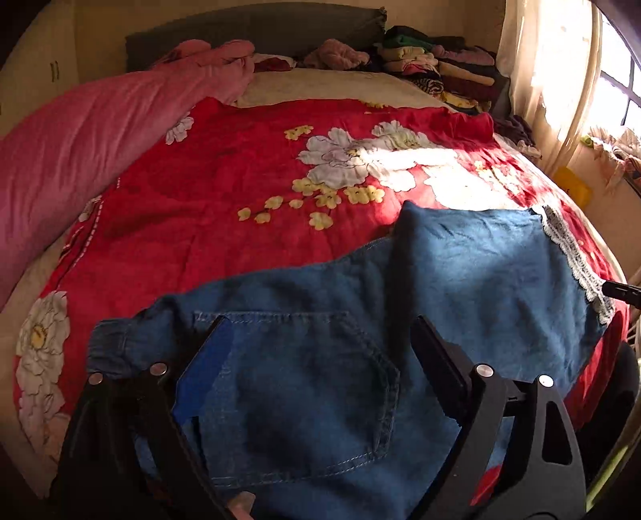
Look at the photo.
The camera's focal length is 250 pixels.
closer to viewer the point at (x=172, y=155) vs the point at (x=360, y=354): The point at (x=360, y=354).
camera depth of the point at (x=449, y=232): 21 centimetres.
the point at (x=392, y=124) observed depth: 41 centimetres.
